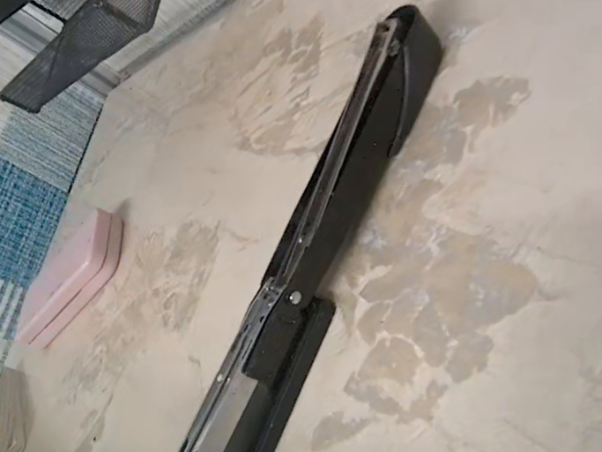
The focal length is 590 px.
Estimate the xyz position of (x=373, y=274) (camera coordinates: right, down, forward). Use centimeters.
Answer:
(3.2, 2.2, 28.4)

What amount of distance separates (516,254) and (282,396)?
12.2 centimetres

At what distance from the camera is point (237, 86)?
0.48 meters

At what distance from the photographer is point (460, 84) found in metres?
0.29

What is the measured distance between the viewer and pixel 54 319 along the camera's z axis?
55.6 centimetres

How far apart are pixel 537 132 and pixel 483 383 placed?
0.315ft

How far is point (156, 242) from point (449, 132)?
10.94 inches

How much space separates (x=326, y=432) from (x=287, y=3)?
0.32m

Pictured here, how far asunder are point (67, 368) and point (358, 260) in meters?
0.35

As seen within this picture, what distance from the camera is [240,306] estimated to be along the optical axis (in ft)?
1.16

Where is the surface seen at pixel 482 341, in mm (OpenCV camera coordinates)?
(66, 41, 229)

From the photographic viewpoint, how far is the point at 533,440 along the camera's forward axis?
0.20 meters

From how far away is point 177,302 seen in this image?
0.42 meters

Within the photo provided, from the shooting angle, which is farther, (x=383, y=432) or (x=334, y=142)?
(x=334, y=142)

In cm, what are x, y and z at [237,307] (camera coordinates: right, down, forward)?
(-4.0, 4.7, 35.6)

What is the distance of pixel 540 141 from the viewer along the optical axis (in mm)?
247

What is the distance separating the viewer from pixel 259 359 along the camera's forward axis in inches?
11.00

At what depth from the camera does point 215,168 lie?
1.495 ft

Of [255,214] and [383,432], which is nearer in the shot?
[383,432]

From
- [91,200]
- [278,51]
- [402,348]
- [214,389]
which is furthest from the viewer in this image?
[91,200]

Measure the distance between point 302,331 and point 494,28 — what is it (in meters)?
0.16

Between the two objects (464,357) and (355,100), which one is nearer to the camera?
(464,357)

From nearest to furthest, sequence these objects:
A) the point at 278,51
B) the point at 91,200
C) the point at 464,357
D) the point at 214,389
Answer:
the point at 464,357 → the point at 214,389 → the point at 278,51 → the point at 91,200
